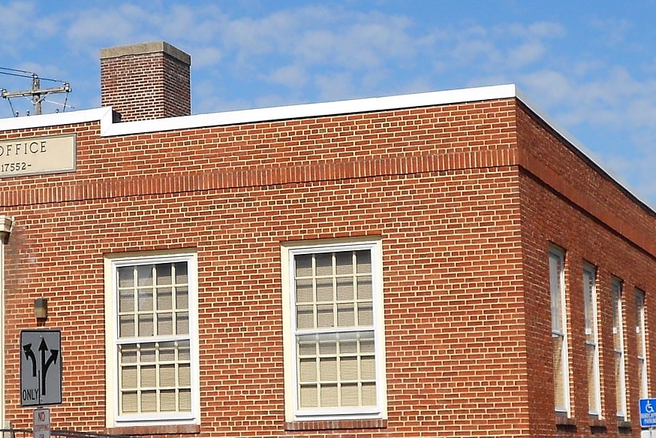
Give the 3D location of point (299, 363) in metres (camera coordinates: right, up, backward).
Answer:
(-0.38, -1.87, -20.25)

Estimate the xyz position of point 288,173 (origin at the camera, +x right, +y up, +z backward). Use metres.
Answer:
(-0.52, 0.59, -20.43)

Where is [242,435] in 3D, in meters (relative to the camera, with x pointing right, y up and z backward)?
(-1.11, -2.79, -20.10)

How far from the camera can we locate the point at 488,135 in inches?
777

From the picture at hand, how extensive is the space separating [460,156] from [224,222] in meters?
3.27

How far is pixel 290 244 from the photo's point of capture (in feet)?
66.9

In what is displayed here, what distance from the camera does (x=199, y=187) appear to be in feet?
68.2

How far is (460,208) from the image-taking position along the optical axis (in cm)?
1976

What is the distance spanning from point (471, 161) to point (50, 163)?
5.94 metres

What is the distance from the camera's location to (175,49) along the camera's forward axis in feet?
79.1

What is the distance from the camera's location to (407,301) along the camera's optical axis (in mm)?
19812

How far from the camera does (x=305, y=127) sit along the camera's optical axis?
67.2ft

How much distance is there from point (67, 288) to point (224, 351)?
2471 mm

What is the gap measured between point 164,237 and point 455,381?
14.4ft

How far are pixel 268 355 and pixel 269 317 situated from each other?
1.63ft

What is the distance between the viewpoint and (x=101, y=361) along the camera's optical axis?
2087 cm

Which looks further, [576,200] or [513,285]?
[576,200]

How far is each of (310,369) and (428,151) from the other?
3191 mm

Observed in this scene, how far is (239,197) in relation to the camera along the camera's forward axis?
2060cm
